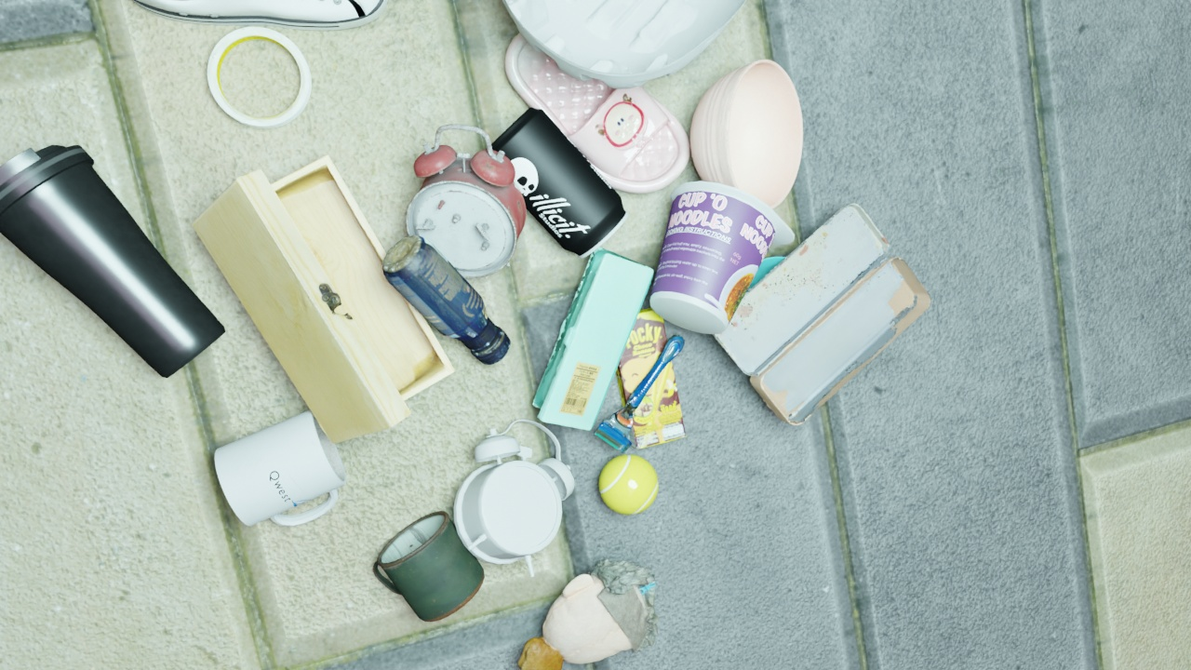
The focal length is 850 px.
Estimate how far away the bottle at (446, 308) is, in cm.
85.1
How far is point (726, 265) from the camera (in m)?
0.819
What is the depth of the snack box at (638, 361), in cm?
94.4
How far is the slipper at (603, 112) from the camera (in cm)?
88.8
